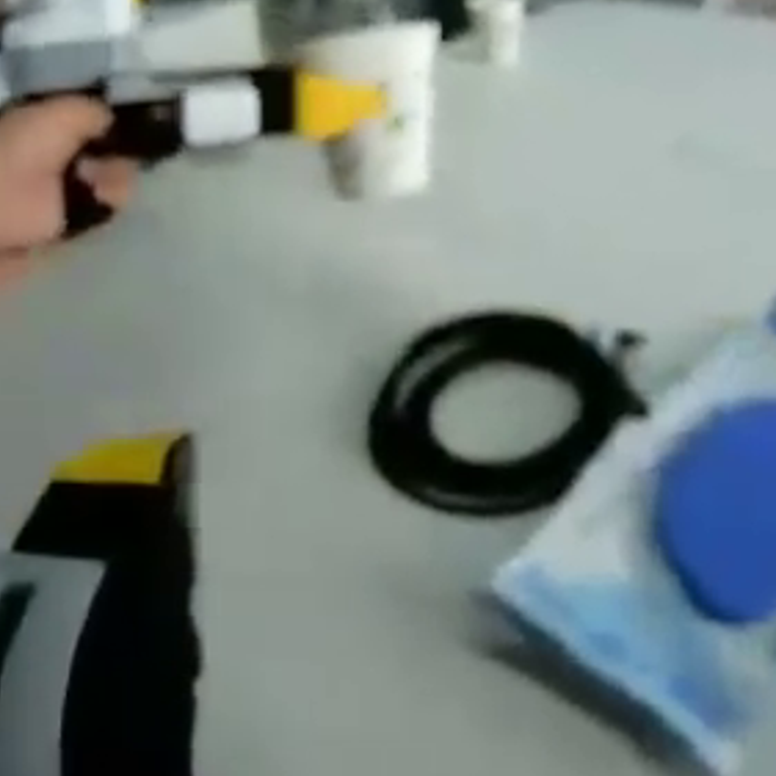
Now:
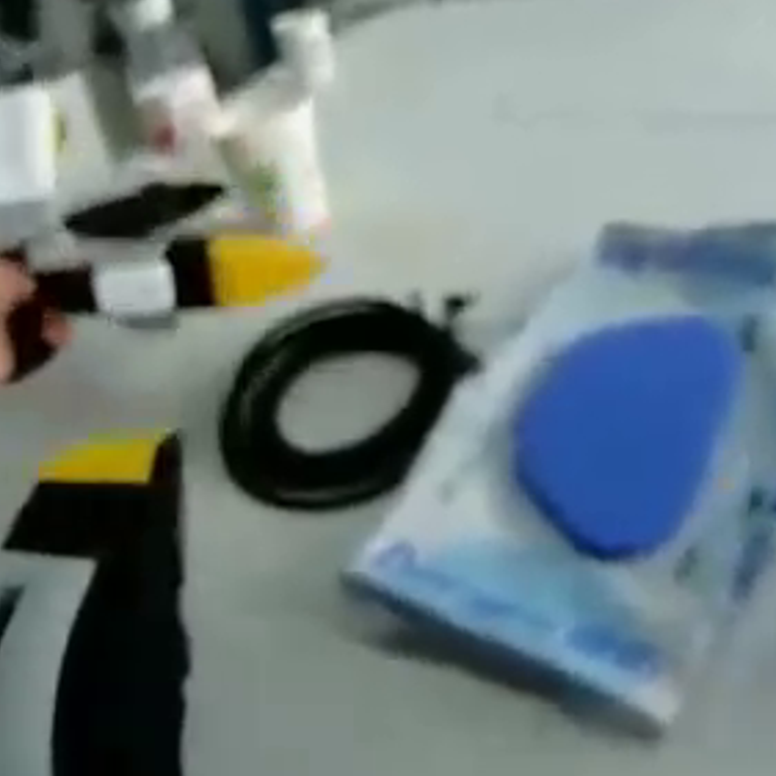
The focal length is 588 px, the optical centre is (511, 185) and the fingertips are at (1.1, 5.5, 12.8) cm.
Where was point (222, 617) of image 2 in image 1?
[347, 603]
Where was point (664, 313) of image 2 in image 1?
out of view
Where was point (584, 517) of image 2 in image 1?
[706, 579]
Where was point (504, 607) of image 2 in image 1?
[616, 645]
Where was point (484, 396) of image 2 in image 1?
[641, 441]
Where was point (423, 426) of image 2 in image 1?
[579, 458]
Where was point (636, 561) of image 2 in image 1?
[741, 629]
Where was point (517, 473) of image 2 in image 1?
[655, 523]
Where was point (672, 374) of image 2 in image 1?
out of view
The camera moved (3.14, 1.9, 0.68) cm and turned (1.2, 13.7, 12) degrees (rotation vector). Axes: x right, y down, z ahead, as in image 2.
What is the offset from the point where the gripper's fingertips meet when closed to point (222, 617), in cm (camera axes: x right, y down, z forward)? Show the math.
In image 1: (347, 603)
Lens distortion: too large to triangulate
Estimated depth: about 14.4 cm
Right of the camera: about -10.1 cm
Down from the camera: about 15.0 cm
From the fingertips = (right, down, depth) - fingertips = (-10.1, 15.0, 14.4) - (1.1, 5.5, 12.8) = (-11.2, 9.5, 1.6) cm
Is that point where the fingertips would close? no
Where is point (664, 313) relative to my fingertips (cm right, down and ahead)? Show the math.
In image 1: out of view, so can't triangulate
Estimated depth: about 24.8 cm
Right of the camera: about 6.7 cm
Down from the camera: about 5.6 cm
From the fingertips = (right, down, depth) - fingertips = (6.7, 5.6, 24.8) - (1.1, 5.5, 12.8) = (5.6, 0.1, 12.0) cm
Is that point where the fingertips would close? no
